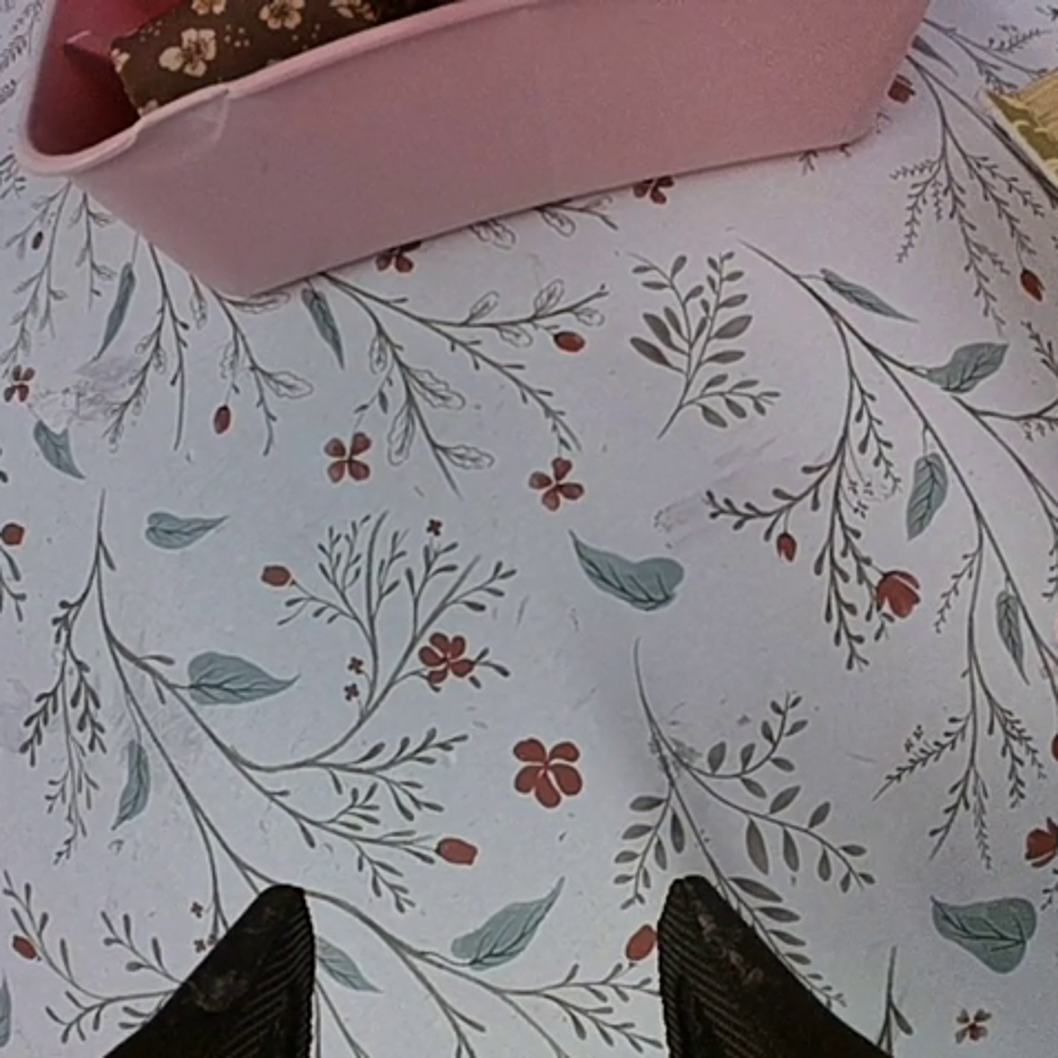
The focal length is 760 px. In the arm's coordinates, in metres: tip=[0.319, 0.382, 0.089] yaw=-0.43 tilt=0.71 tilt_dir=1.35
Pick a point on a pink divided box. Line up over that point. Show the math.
Pink divided box: at (454, 116)
Going straight down, the gripper lands at: (543, 830)
Error right in the image ≈ -0.005 m
Error up in the image ≈ 0.153 m
Image right, in the arm's axes = (cos(yaw), sin(yaw)) = (cos(-0.43), sin(-0.43)) = (0.909, -0.417)
Image up, in the arm's axes = (-sin(yaw), cos(yaw)) = (0.417, 0.909)
Move = error right × image right + error up × image up = -0.005 × (0.909, -0.417) + 0.153 × (0.417, 0.909) = (0.059, 0.141) m
Goal = tip + move = (0.319, 0.382) + (0.059, 0.141) = (0.378, 0.523) m
Length of the move = √(0.059² + 0.141²) = 0.153 m
Lined up to begin with (within 0.02 m)? 0.153 ≥ 0.02, so no
